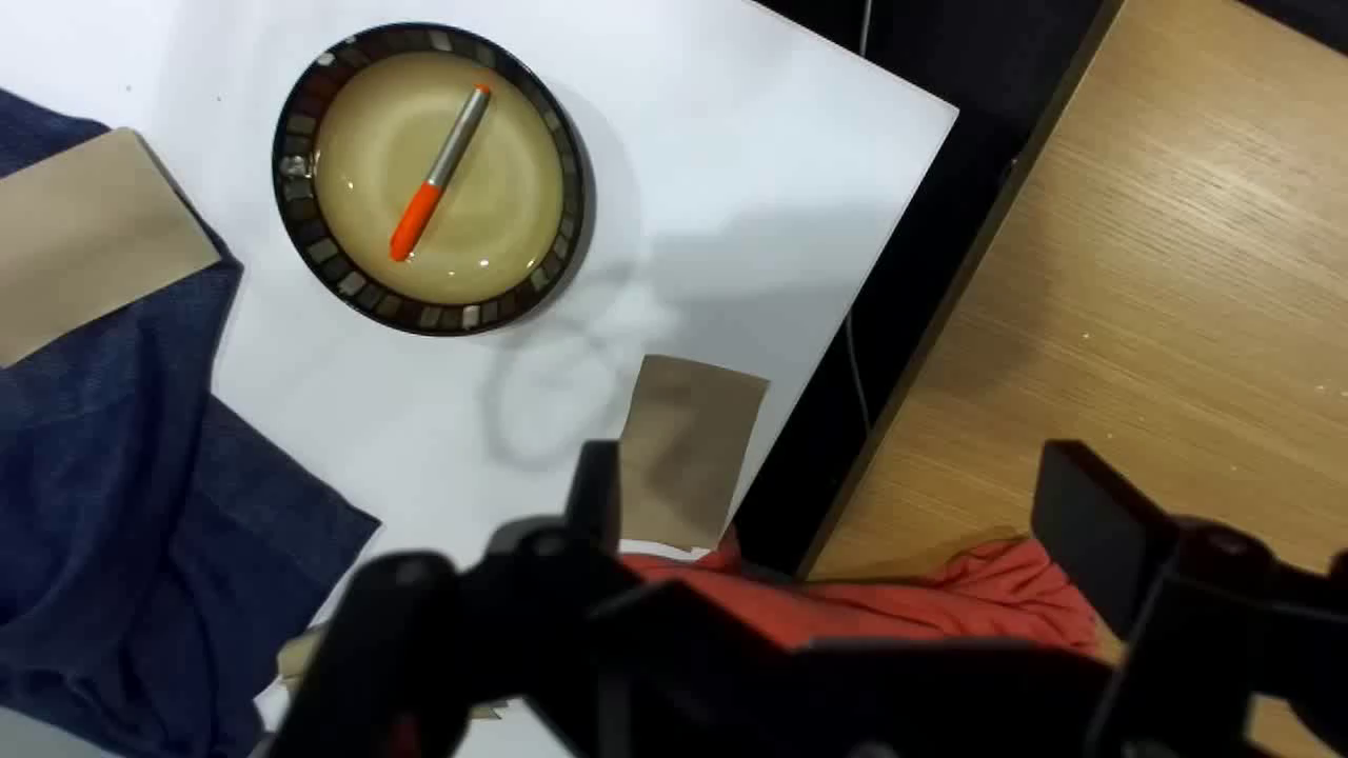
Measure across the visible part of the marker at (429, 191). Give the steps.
Actual span ~ 13.8 cm
Edge pixels: (394, 260), (485, 86)
Apparent span = sqrt((485 - 394)**2 + (260 - 86)**2) = 196 px
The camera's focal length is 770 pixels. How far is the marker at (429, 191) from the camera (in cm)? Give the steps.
Distance from the camera = focal length * actual span / apparent span = 770 * 13.8 / 196 = 54.2 cm
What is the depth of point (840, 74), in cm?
53.8
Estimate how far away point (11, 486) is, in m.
0.559
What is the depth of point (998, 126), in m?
1.293
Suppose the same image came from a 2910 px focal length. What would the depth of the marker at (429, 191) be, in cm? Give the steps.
Distance from the camera = focal length * actual span / apparent span = 2910 * 13.8 / 196 = 204.9 cm
